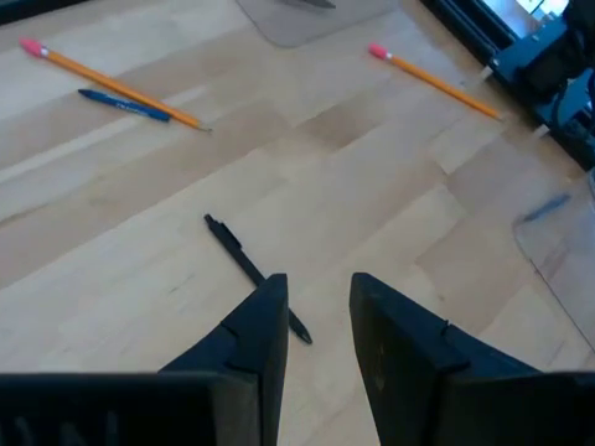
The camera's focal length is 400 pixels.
Input: If you stretched a string from pixel (331, 249) straight to pixel (322, 377), how long would it be in inches?
Output: Around 4.6 in.
Input: Could you estimate how far pixel (322, 377) is from the camera in inches?
Output: Around 13.4 in.
Input: distance from camera to pixel (78, 115) in inches?
Output: Around 14.5 in.
Input: Looking at this photo, what's the depth of pixel (84, 239) in inches?
Output: Around 12.9 in.
Input: How far into the scene is pixel (320, 82), counting from the camera in inches?
Output: Around 18.7 in.
Input: In the actual world, pixel (408, 321) is how far from pixel (84, 239) in inches?
Output: Around 12.6 in.
Input: How far away from the viewer does pixel (331, 249) sit in inches?
Output: Around 15.4 in.
Input: I want to know how far pixel (339, 43) is from the camera. Give it in inches.
Output: Around 20.1 in.
